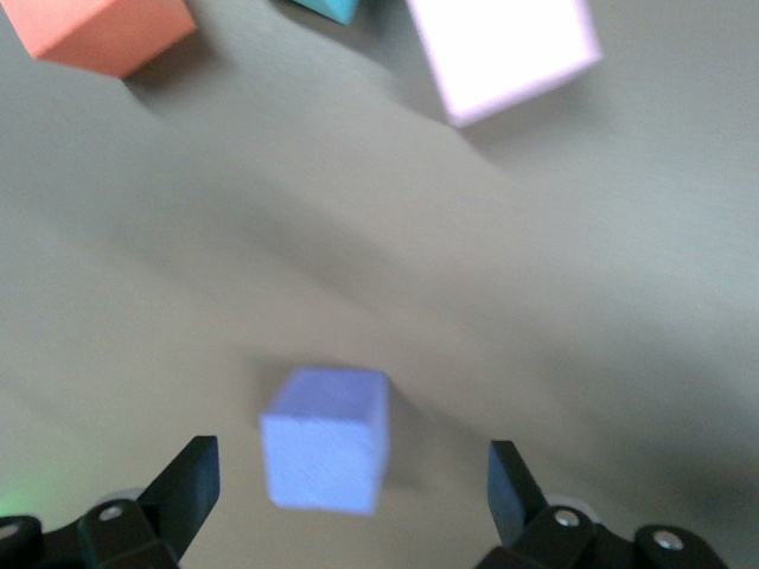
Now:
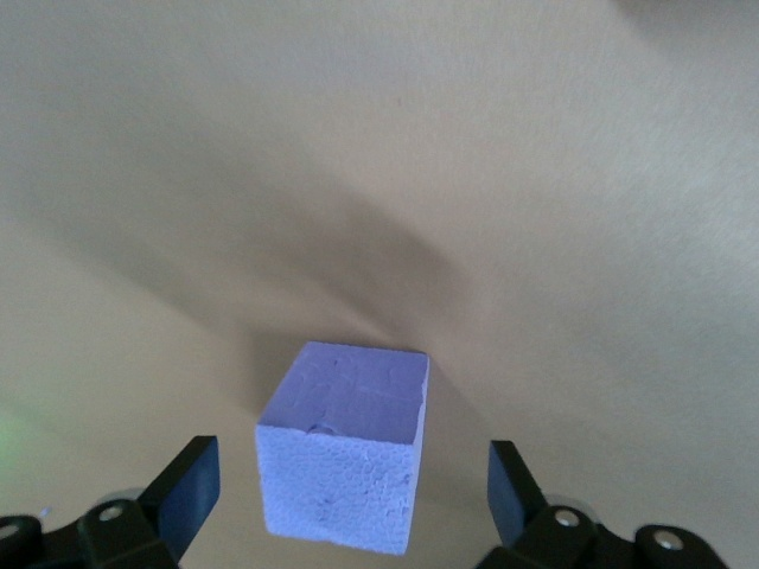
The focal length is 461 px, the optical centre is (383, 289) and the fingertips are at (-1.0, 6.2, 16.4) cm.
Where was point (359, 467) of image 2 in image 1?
[336, 445]
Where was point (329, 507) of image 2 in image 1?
[317, 479]
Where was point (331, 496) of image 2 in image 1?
[318, 470]
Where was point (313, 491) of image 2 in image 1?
[305, 467]
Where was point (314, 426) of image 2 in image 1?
[303, 418]
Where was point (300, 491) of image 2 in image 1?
[296, 468]
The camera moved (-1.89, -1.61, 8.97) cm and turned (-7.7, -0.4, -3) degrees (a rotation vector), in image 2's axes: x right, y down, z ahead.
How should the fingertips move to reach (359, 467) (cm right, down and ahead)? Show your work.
Match in image 1: (336, 445)
Lens distortion: small
Corrected for the turn = (336, 445) rotated by (7.7, 0.4, 3) degrees = (335, 376)
Disparity in y = 376 - 467 = -91 px
Pixels from centre = 376 - 289 = 87 px
Depth = (focal length * move down - pixels from centre * move ahead) / disparity = (461 * (-1.61) - 87 * 8.97) / (-91) = (-742.21 - 780.39) / (-91) = -1522.6 / (-91) = 16.7 cm
Right of the camera = (x - centre x) * depth / focal length = (359 - 383) * 16.7 / 461 = -0.9 cm
Down from the camera = (y - centre y) * depth / focal length = (467 - 289) * 16.7 / 461 = 6.4 cm
From the fingertips = (right, down, depth) - fingertips = (-0.9, 6.4, 16.7) - (-1.0, 6.2, 16.4) = (0.1, 0.2, 0.3) cm
Would the fingertips close on that exact spot? yes
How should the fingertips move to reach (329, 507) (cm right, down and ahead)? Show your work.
Match in image 1: (317, 479)
Lens distortion: small
Corrected for the turn = (317, 479) rotated by (7.7, 0.4, 3) degrees = (315, 406)
Disparity in y = 406 - 507 = -101 px
Pixels from centre = 406 - 289 = 117 px
Depth = (focal length * move down - pixels from centre * move ahead) / disparity = (461 * (-1.61) - 117 * 8.97) / (-101) = (-742.21 - 1049.49) / (-101) = -1791.7 / (-101) = 17.7 cm
Right of the camera = (x - centre x) * depth / focal length = (329 - 383) * 17.7 / 461 = -2.1 cm
Down from the camera = (y - centre y) * depth / focal length = (507 - 289) * 17.7 / 461 = 8.4 cm
From the fingertips = (right, down, depth) - fingertips = (-2.1, 8.4, 17.7) - (-1.0, 6.2, 16.4) = (-1.1, 2.2, 1.3) cm
Would the fingertips close on that exact spot? no
